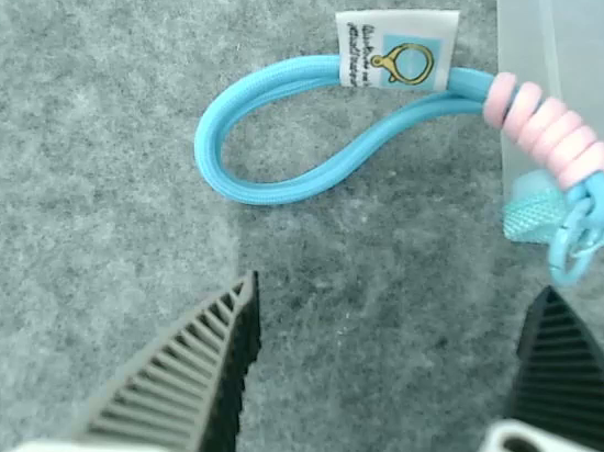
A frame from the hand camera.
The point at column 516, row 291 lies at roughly 151 millimeters from the camera.
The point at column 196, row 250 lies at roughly 158 millimeters from the camera.
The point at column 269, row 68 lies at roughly 138 millimeters from the camera.
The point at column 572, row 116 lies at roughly 124 millimeters from the camera.
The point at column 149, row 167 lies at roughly 166 millimeters from the camera.
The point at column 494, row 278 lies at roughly 152 millimeters from the camera.
